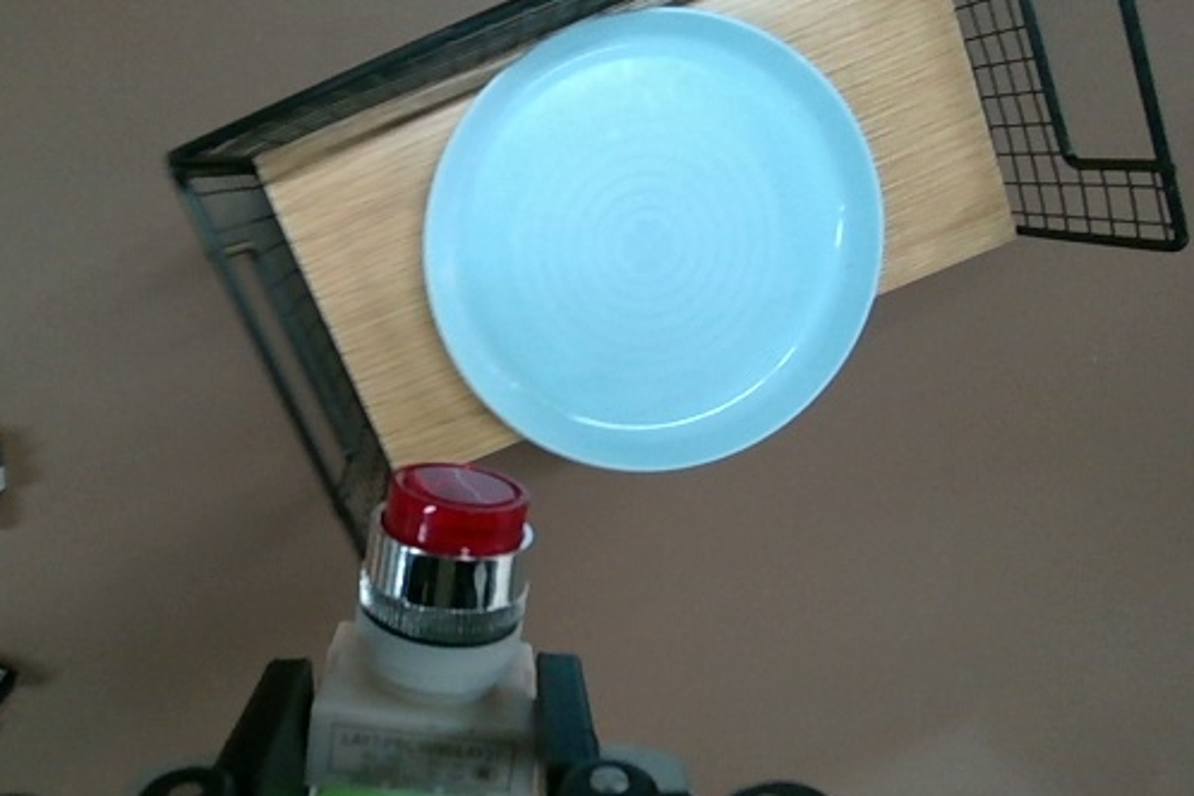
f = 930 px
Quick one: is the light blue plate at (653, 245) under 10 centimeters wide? no
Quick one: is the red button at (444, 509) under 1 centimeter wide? no
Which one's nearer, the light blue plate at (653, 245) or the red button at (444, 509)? red button
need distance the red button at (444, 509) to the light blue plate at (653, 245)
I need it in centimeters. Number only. 26.7
